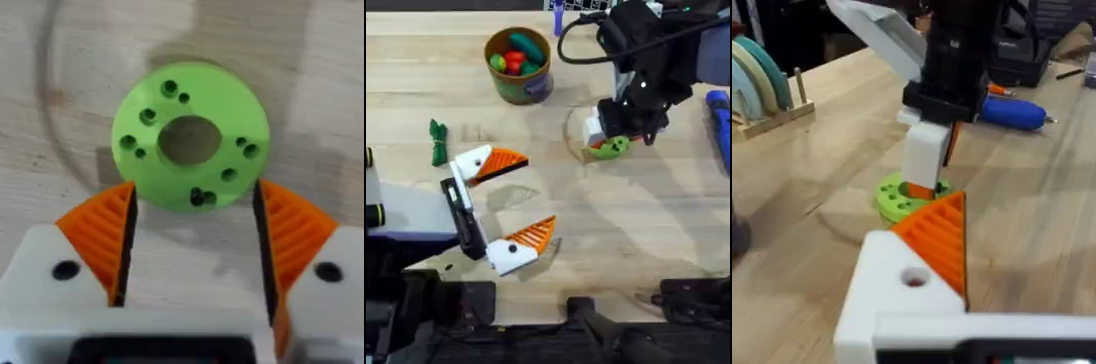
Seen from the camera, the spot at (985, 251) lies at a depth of 381 millimeters.
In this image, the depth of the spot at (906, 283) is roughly 136 millimeters.
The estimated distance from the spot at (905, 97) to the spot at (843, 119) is 323 millimeters.
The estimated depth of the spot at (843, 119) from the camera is 625 millimeters.
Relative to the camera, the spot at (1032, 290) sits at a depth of 338 millimeters.
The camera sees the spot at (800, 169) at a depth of 509 millimeters.
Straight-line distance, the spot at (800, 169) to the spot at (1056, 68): 658 millimeters.
